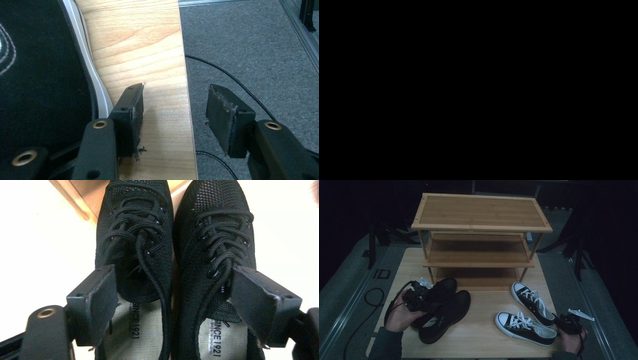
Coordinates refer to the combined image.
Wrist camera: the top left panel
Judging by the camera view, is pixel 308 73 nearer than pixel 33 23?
No

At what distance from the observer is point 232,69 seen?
2.793 ft

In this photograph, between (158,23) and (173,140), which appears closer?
(173,140)

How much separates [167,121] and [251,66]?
35.00 inches

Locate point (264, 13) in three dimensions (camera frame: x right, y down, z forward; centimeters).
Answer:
(66.8, -48.9, 103.0)

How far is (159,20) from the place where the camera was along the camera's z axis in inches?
6.21

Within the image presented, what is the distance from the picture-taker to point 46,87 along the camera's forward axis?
0.095 meters

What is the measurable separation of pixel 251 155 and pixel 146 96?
7.3cm

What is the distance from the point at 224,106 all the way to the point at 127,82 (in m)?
0.076

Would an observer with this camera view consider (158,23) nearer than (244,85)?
Yes

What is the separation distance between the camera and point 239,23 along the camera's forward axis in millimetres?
1014

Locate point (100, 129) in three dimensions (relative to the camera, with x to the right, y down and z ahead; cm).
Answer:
(-2.3, 1.5, 6.3)

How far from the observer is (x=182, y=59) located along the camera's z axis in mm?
131

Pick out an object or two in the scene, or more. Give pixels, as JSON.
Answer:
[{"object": "black cable", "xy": [235, 79]}]

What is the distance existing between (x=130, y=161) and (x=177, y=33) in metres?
0.111

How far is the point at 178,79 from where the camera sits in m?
0.122

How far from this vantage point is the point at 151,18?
16.1cm

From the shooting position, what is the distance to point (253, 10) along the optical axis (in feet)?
3.453
